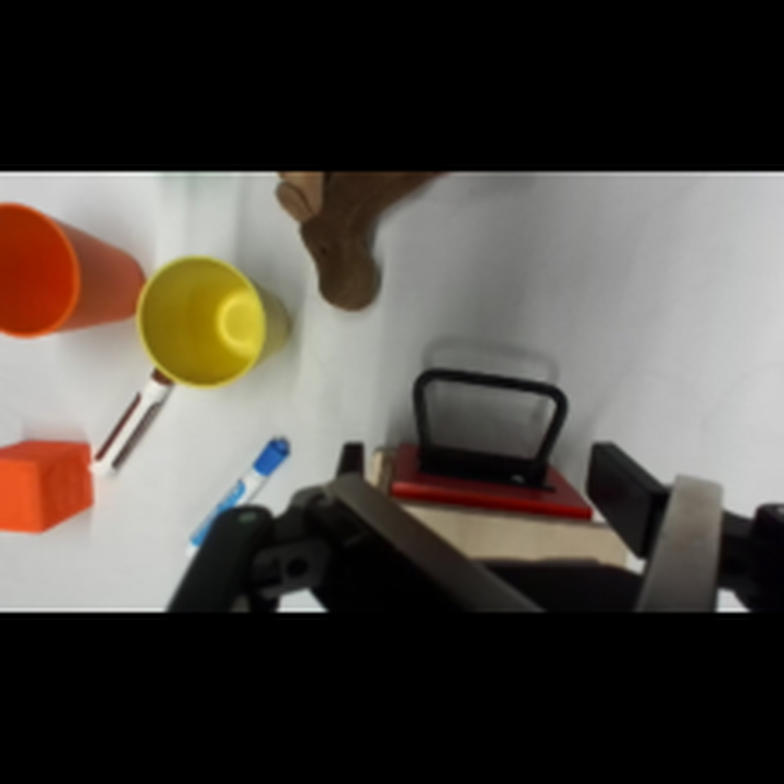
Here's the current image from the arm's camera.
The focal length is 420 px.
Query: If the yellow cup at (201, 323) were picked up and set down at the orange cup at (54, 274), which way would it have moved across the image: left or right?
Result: Left.
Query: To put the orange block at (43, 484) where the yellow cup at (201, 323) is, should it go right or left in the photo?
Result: Right.
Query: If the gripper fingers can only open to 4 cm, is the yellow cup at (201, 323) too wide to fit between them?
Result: Yes.
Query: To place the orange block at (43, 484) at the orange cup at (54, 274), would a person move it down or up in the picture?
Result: Up.
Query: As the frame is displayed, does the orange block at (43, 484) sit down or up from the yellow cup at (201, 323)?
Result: Down.
